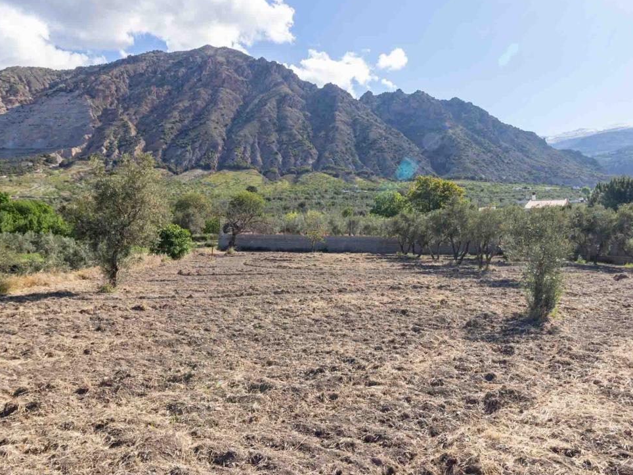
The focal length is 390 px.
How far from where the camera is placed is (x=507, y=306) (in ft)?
44.9

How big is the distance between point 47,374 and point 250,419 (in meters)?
4.70

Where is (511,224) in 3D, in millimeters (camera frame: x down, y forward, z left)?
(-811, 23958, -12559)

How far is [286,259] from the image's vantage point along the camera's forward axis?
3220 cm

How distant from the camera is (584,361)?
813 centimetres

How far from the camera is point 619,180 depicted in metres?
46.7

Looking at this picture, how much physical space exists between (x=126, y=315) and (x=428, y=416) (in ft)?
34.2

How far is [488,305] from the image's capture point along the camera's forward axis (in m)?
13.9

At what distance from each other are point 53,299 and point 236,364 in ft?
35.8

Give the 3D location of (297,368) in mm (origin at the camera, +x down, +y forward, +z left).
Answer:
(2732, 7999, 369)

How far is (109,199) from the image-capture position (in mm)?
16549

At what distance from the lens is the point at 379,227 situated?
43.0 meters

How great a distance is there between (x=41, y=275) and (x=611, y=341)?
2248cm

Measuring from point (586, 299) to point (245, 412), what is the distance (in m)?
14.8

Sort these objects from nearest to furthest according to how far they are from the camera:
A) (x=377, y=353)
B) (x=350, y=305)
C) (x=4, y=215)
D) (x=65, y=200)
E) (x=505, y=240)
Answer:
(x=377, y=353) < (x=350, y=305) < (x=505, y=240) < (x=4, y=215) < (x=65, y=200)

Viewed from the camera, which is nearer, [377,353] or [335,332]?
[377,353]

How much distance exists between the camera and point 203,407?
6.37 m

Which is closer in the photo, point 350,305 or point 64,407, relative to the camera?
point 64,407

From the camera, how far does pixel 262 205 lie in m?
48.3

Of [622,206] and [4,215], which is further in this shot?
[4,215]

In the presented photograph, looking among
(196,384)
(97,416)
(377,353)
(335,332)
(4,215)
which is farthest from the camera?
(4,215)

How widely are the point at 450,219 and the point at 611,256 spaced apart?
42.6ft

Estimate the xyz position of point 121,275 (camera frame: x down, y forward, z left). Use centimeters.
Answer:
(211, 2181, 1050)
